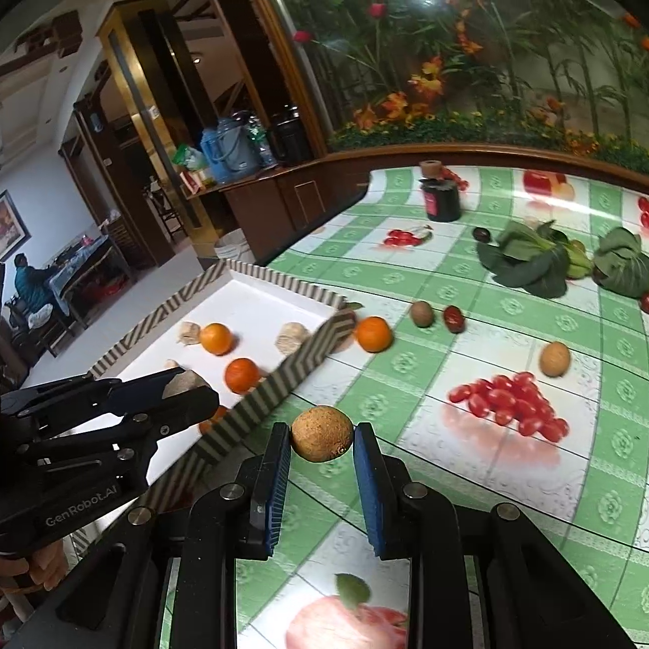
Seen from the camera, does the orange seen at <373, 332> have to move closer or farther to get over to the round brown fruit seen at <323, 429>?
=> closer
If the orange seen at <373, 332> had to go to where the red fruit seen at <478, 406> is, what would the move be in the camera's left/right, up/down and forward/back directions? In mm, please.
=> 69 millimeters right; 56 millimeters down; 57 millimeters back
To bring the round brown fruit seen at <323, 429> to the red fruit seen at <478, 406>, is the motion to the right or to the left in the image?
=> right
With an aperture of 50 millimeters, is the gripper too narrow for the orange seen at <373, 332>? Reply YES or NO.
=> NO
